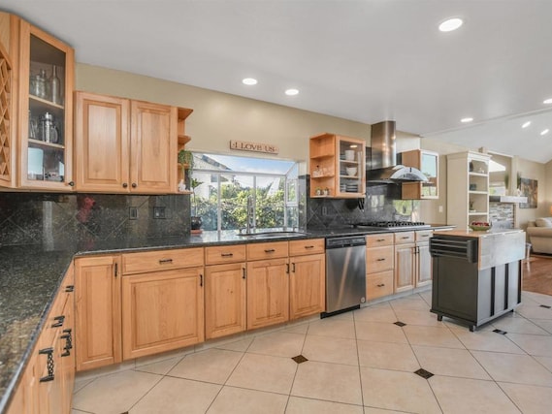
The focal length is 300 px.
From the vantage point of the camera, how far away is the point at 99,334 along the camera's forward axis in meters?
2.10

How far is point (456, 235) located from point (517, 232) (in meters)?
0.90

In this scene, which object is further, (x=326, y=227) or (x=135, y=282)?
(x=326, y=227)

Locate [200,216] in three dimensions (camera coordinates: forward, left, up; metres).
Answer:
(3.31, 0.83, -0.11)

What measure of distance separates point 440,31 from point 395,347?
249cm

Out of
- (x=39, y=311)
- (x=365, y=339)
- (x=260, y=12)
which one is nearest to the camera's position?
(x=39, y=311)

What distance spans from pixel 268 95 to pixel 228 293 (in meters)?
2.12

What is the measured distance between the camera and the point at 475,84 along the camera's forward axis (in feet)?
10.2

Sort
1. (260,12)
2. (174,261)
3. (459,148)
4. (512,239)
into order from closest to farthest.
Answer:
(260,12)
(174,261)
(512,239)
(459,148)

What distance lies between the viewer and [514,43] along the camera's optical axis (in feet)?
7.62

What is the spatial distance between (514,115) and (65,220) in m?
5.36

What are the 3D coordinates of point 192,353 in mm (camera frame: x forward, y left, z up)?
(2487, 688, -1206)

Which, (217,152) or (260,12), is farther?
(217,152)

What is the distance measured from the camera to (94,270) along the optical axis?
2061 mm

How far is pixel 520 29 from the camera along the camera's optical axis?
214cm

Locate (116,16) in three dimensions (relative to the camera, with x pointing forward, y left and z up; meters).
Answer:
(1.94, 1.03, 1.23)

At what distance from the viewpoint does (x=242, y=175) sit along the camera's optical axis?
150 inches

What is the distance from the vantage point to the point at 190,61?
254 cm

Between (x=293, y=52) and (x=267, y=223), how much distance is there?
2.15 metres

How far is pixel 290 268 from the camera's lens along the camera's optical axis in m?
2.92

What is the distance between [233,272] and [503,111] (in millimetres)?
4004

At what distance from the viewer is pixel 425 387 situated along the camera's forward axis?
2046mm

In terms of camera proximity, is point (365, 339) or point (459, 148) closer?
point (365, 339)
